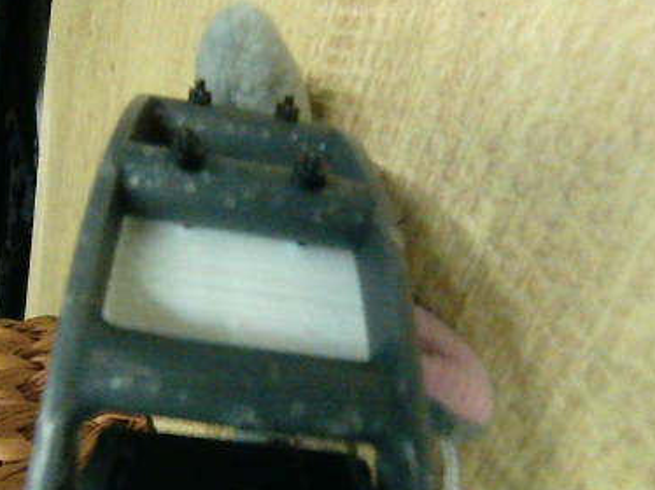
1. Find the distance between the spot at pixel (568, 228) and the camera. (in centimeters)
6.8 centimeters.
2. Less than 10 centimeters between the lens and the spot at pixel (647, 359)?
Yes.
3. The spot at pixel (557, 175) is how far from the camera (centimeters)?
6.9 centimeters.
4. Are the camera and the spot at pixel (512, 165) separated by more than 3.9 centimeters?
Yes.
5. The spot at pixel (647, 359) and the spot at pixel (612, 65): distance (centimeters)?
3.3 centimeters.
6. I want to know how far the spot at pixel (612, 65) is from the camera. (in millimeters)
65 millimeters.
